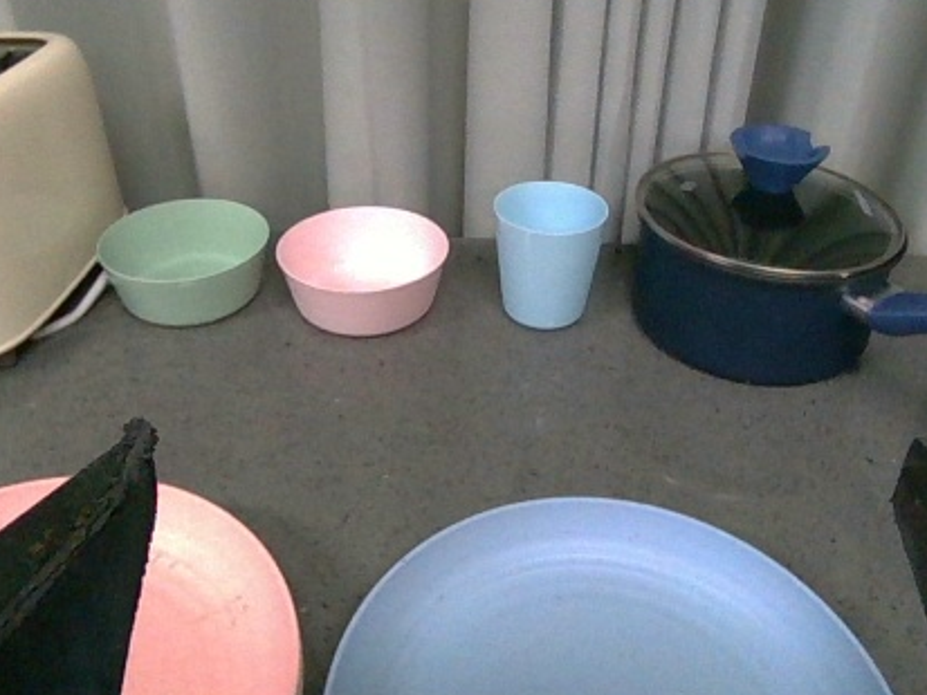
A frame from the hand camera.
| the light blue plate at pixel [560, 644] distance (gripper tips) | 0.330 m |
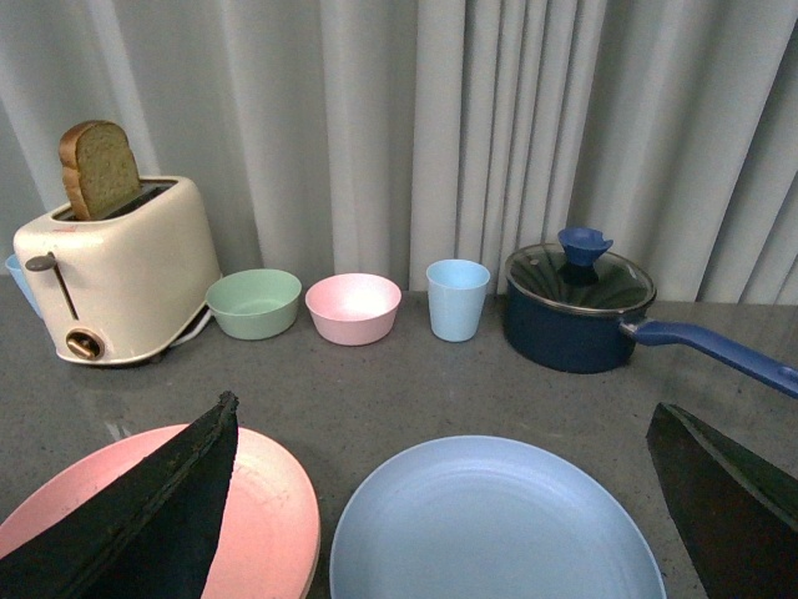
| the light blue plate at pixel [464, 517] distance (gripper tips) | 0.330 m |
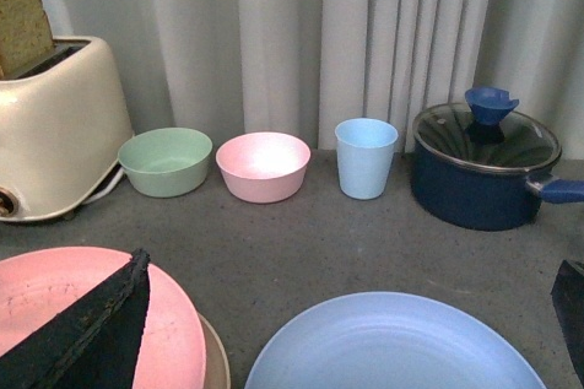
| the light blue plate at pixel [372, 372] distance (gripper tips) | 0.328 m |
